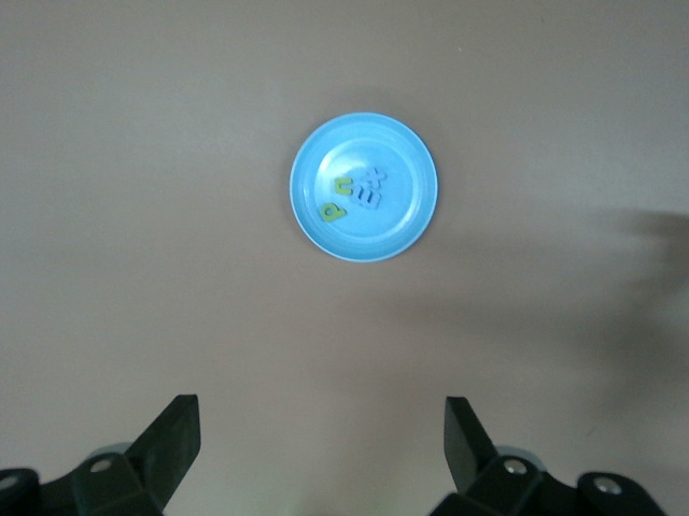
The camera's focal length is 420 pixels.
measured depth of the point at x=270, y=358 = 64.0 cm.
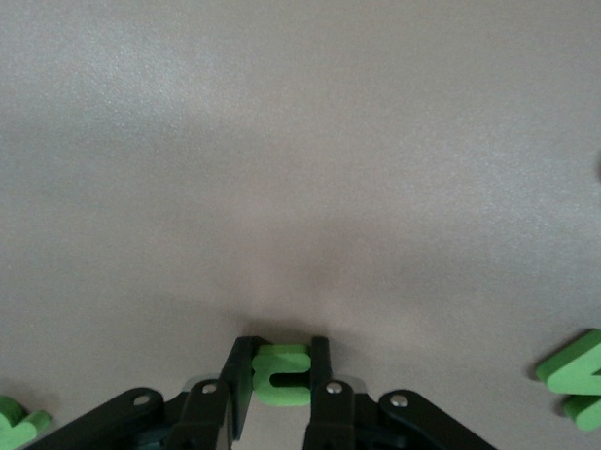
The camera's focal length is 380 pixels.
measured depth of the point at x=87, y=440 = 9.2 cm.
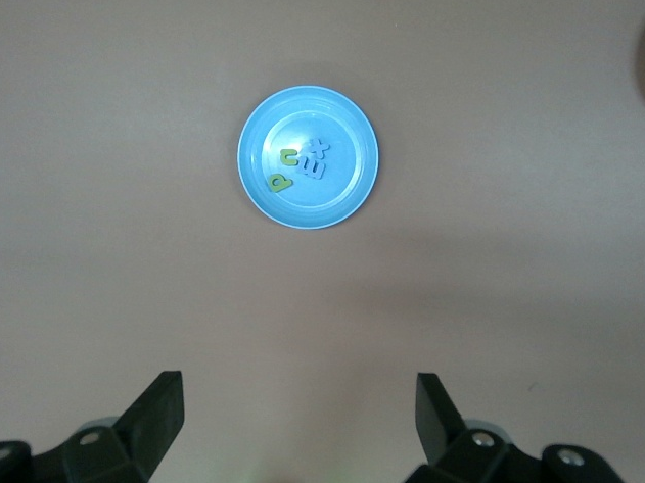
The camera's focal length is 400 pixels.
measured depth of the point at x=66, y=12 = 55.2 cm.
